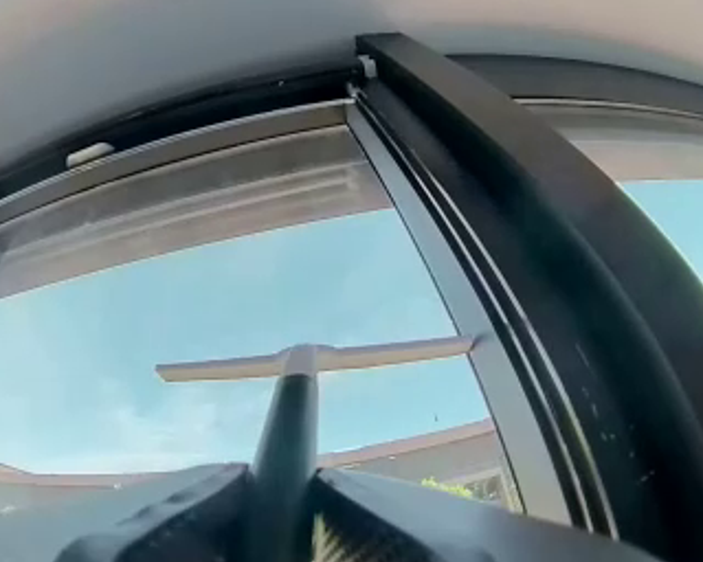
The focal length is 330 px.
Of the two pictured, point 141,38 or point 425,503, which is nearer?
point 425,503

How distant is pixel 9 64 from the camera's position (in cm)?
30.1

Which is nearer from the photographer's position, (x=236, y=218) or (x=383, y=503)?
(x=383, y=503)

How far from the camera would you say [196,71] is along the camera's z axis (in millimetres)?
430

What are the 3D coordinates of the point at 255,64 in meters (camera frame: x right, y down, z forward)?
(-0.129, -0.329, 0.452)

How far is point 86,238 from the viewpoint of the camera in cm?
40.1

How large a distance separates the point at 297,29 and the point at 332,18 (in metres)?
0.05

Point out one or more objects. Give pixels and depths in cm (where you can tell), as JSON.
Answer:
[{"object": "blade", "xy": [324, 356]}, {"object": "handle", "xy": [271, 523], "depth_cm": 8.3}]

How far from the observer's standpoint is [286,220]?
0.40m

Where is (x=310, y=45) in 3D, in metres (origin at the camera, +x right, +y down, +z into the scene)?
(-0.046, -0.354, 0.454)

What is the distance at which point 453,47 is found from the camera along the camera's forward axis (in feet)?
1.65

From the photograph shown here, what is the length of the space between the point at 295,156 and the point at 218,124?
11.5 centimetres

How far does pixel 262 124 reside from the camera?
1.357 feet

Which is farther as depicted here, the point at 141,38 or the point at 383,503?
the point at 141,38

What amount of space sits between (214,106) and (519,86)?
1.513 ft

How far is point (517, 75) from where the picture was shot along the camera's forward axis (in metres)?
0.51

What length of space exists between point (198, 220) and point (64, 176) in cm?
20.5

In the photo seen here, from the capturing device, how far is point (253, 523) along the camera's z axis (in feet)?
0.27
